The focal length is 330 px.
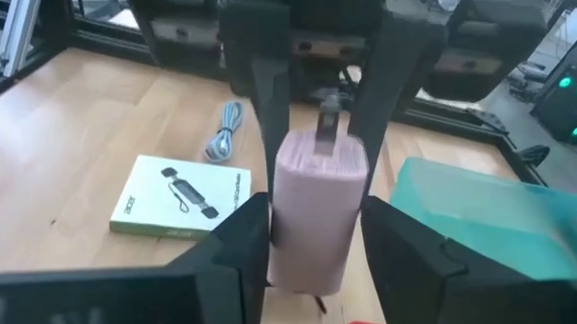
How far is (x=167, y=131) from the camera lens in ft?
1.300

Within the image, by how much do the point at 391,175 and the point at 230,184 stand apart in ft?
0.725

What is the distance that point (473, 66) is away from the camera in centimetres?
16.3

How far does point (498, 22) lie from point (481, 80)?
35 millimetres

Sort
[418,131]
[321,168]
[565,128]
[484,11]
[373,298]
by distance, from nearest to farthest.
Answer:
1. [321,168]
2. [484,11]
3. [373,298]
4. [418,131]
5. [565,128]

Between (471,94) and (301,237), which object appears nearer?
(301,237)

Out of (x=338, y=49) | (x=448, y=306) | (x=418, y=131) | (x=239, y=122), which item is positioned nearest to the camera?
(x=448, y=306)

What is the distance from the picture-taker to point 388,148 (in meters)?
0.480

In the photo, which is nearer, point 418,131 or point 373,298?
point 373,298

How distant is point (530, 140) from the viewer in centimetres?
284.6

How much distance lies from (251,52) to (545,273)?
0.415 meters

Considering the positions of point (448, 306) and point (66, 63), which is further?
point (66, 63)

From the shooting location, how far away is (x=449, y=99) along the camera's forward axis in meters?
0.188

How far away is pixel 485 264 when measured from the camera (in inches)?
2.55

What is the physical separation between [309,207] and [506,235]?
40.6cm

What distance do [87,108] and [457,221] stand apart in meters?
0.469

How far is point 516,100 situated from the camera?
138.89 inches

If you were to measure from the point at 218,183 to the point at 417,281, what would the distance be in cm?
27.7

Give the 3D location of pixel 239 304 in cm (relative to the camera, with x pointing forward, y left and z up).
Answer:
(6.4, 1.0, -2.8)

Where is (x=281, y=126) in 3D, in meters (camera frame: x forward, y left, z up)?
(0.133, 0.003, 0.014)

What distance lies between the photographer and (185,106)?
442mm

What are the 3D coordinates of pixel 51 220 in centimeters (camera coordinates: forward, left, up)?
(27.6, 20.0, -5.0)

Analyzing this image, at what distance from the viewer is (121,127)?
0.381 meters
